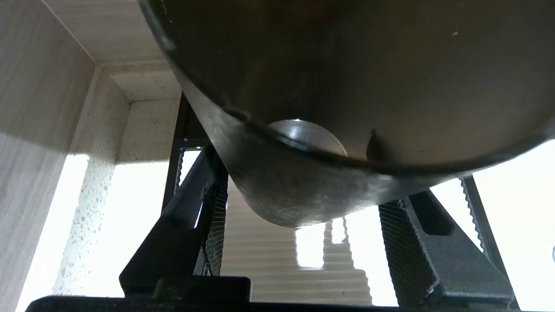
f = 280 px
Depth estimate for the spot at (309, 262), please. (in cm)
21.5 cm.
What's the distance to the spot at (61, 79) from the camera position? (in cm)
I'd estimate 24.5 cm.
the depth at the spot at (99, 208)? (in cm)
25.9 cm from the camera.
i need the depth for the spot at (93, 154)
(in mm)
Looks like 257 mm.
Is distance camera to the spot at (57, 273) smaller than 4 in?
no
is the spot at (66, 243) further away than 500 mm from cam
no
